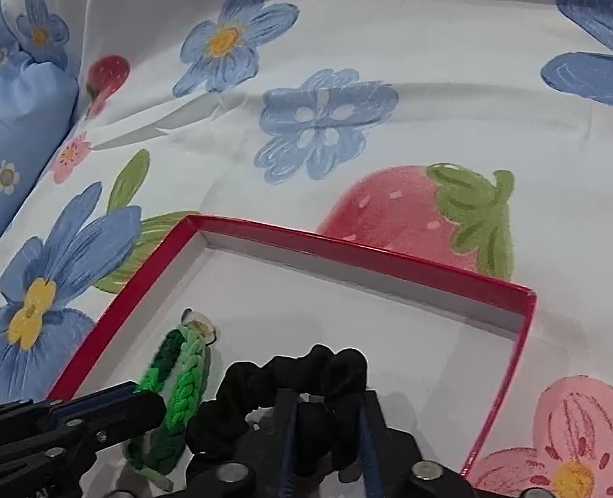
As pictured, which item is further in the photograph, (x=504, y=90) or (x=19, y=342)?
(x=19, y=342)

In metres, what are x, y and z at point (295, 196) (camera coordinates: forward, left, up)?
(0.238, 0.007, 0.033)

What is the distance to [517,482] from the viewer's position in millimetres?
91

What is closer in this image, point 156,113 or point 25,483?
point 25,483

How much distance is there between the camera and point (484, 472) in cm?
9.9

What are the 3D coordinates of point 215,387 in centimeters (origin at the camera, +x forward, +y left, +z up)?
(16.7, 4.4, -6.6)

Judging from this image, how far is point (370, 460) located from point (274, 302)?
0.367ft

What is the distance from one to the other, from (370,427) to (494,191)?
12.1cm

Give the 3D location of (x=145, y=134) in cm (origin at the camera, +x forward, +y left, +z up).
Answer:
(35.3, 16.6, 12.4)

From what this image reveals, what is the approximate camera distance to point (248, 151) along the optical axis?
0.928 feet

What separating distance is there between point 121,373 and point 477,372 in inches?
7.69

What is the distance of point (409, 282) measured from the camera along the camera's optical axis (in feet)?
0.49

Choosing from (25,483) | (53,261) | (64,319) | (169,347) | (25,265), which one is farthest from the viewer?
(25,265)

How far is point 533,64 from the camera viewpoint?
0.660ft

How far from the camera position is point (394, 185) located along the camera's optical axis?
0.19 metres

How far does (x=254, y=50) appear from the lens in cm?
30.6

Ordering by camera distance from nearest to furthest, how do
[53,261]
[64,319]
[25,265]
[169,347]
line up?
[169,347], [64,319], [53,261], [25,265]

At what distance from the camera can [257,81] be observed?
0.971ft

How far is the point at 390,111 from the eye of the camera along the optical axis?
227 millimetres

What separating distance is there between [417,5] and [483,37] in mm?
62

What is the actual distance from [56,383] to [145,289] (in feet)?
0.28

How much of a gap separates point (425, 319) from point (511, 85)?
166mm

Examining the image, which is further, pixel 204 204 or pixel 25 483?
pixel 204 204
